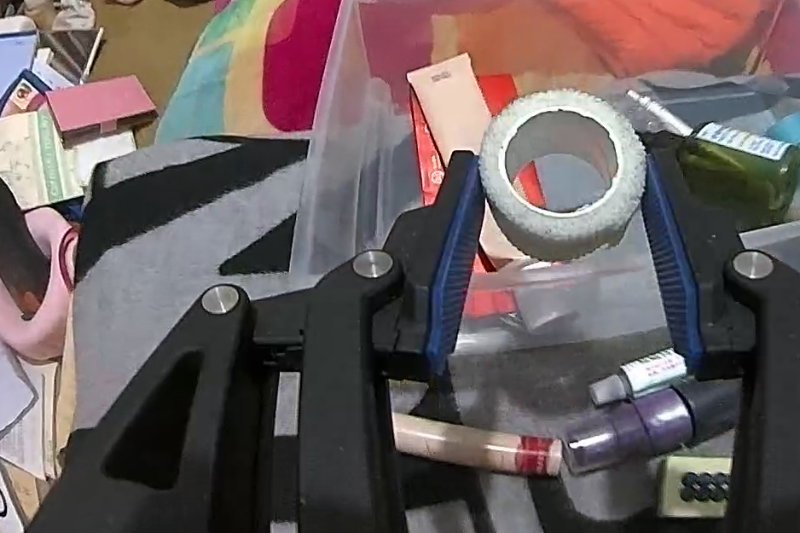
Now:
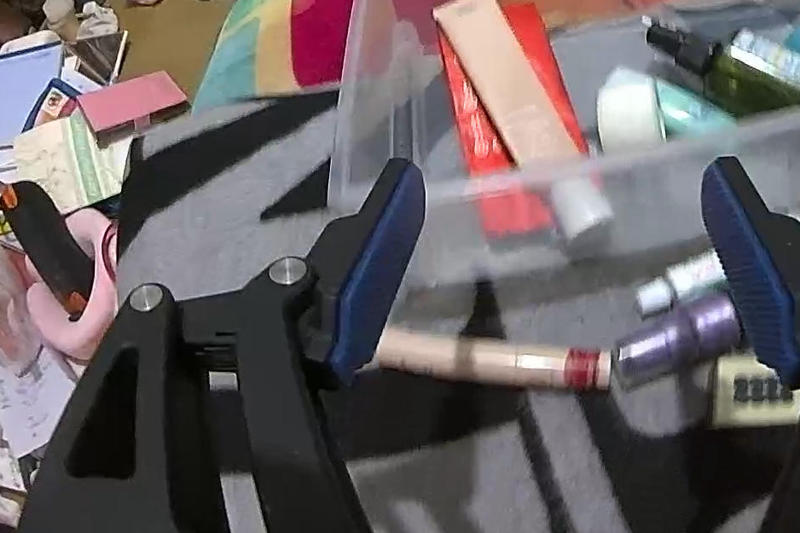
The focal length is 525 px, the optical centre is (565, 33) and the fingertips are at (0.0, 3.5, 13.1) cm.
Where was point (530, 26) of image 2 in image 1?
[503, 98]
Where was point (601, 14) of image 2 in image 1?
[577, 74]
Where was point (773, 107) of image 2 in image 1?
[744, 200]
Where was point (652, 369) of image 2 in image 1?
[602, 460]
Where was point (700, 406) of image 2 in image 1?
[647, 497]
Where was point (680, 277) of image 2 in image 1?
[636, 374]
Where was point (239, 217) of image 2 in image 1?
[199, 263]
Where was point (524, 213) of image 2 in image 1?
[486, 298]
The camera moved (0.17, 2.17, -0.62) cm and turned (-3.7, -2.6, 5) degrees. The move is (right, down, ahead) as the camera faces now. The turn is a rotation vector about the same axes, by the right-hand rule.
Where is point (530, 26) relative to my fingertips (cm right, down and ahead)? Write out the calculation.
In image 1: (503, 98)
Lens distortion: small
With the camera's turn undone = (503, 98) rotated by (3.7, 2.6, -5) degrees = (532, 68)
Shift in y = 68 - 26 = 42 px
Pixels from centre = 68 - 33 = 35 px
Depth = (focal length * move down - pixels from centre * move ahead) / shift = (525 * 2.17 - 35 * (-0.62)) / 42 = (1139.25 - (-21.7)) / 42 = 1160.95 / 42 = 27.6 cm
Right of the camera = (x - centre x) * depth / focal length = (530 - 565) * 27.6 / 525 = -1.8 cm
Down from the camera = (y - centre y) * depth / focal length = (26 - 33) * 27.6 / 525 = -0.4 cm
From the fingertips = (right, down, depth) - fingertips = (-1.8, -0.4, 27.6) - (0.0, 3.5, 13.1) = (-1.8, -3.9, 14.5) cm
Would closing now pinch that exact spot? no
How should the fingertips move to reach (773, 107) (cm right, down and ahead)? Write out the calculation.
In image 1: (744, 200)
Lens distortion: too large to triangulate
Depth ≈ 23.2 cm
Right of the camera ≈ 9.8 cm
Down from the camera ≈ 3.5 cm
From the fingertips = (right, down, depth) - fingertips = (9.8, 3.5, 23.2) - (0.0, 3.5, 13.1) = (9.8, 0.0, 10.1) cm
Would closing now pinch that exact spot? no
